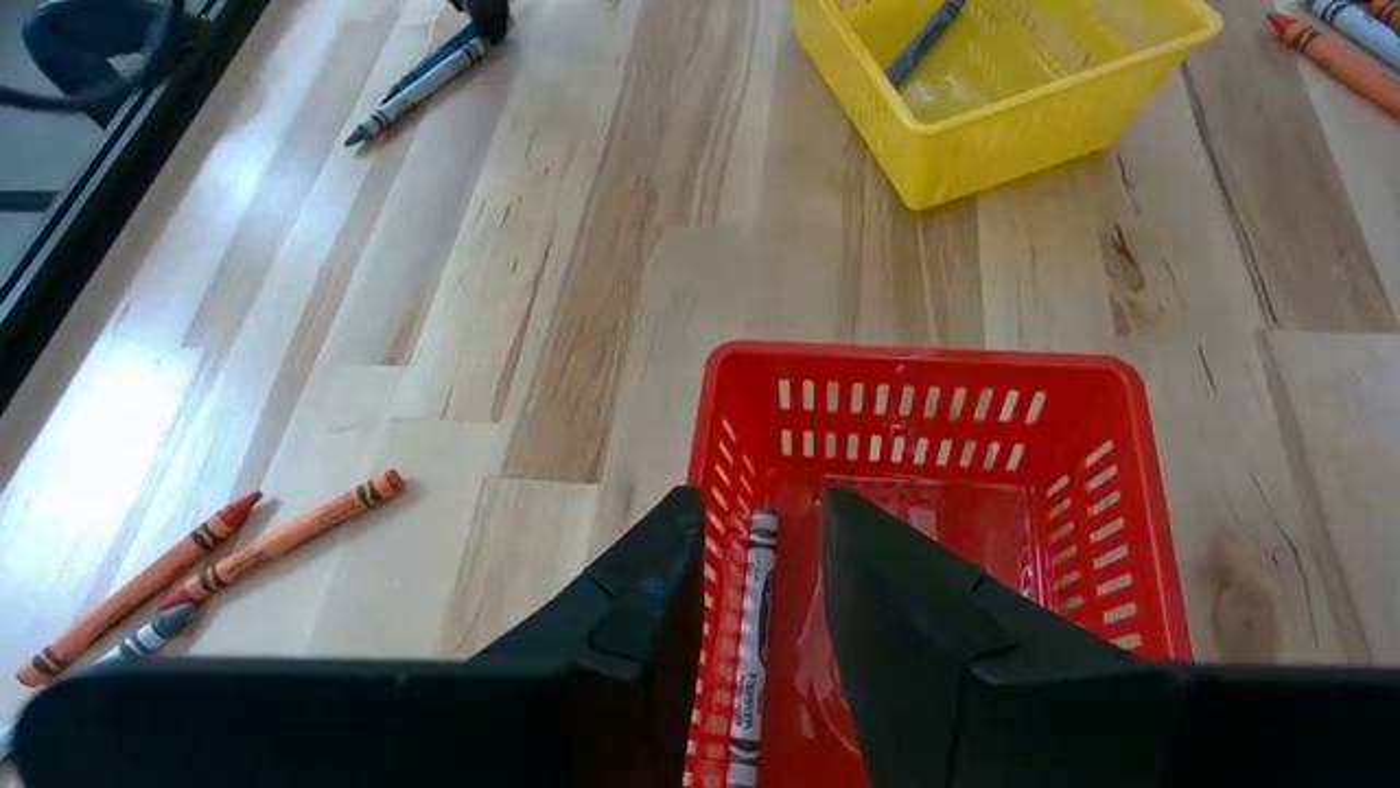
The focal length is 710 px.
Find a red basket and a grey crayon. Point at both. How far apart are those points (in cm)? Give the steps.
Red basket: at (994, 441), depth ≈ 21.2 cm
Grey crayon: at (460, 62), depth ≈ 37.0 cm
Gap in the image plane ≈ 28.7 cm
Depth gap = 37.0 - 21.2 = 15.8 cm
Straight-line distance = sqrt(gap in the image plane^2 + depth gap^2) = sqrt(28.7^2 + 15.8^2) = 32.8 cm
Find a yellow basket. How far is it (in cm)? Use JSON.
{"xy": [1042, 44], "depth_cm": 31.0}
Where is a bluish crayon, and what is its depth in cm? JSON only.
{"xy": [911, 55], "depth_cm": 31.9}
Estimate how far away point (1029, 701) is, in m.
0.051
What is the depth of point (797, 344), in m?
0.200
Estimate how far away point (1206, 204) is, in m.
0.270
